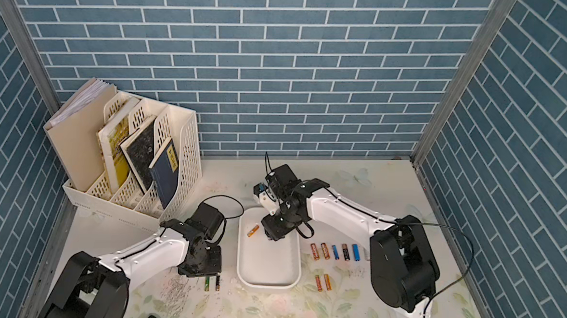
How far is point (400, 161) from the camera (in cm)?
125.0
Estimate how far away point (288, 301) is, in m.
0.906
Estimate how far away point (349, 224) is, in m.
0.625
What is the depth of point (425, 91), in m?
1.070
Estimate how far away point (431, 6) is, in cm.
88.2
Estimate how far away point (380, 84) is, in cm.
105.3
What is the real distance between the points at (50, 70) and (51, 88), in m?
0.054
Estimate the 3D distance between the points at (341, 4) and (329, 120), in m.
0.366
